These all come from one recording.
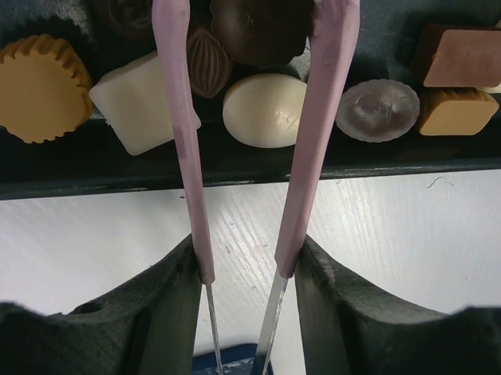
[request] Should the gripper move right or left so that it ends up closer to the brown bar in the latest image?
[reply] right
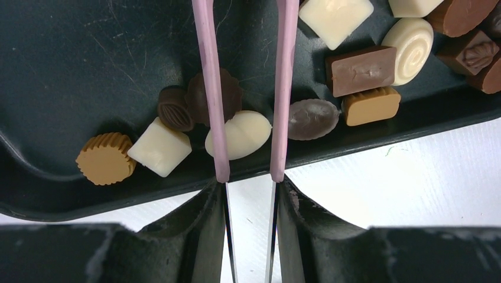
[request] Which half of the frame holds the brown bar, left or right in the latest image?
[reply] right
